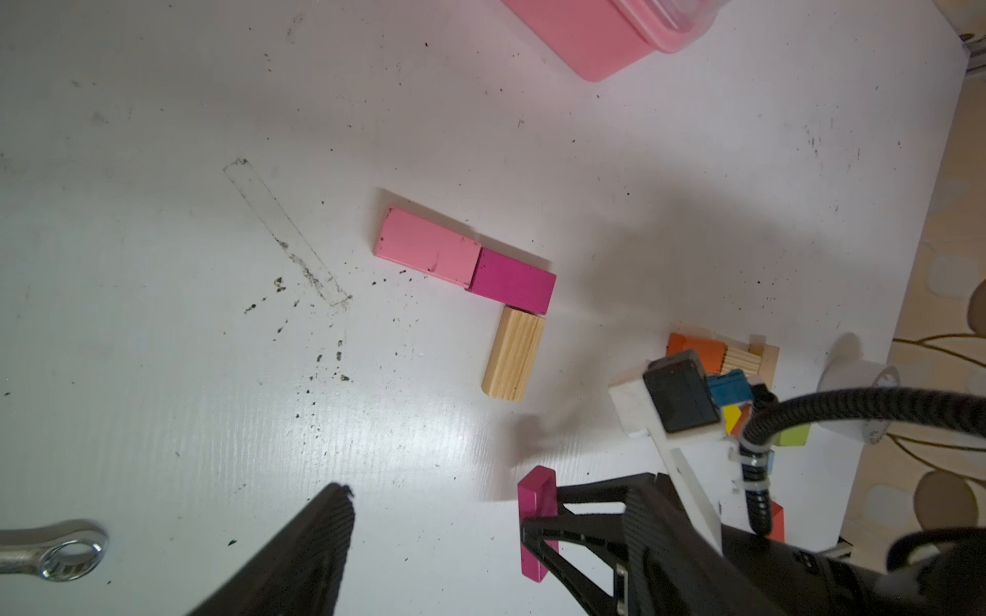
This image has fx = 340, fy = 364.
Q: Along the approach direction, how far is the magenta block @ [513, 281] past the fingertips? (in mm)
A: 151
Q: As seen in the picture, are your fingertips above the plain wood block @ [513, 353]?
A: No
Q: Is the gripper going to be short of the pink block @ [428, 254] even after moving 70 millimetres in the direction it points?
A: Yes
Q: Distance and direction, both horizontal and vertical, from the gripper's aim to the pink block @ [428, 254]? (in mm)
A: left: 38, then up: 22
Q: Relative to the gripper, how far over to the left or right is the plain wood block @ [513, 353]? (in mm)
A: right: 15
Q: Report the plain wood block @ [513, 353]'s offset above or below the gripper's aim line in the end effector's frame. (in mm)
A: down: 48
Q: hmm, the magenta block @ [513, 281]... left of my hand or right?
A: right
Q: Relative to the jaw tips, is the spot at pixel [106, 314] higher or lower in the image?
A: Higher
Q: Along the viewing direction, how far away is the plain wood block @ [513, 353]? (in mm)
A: 241
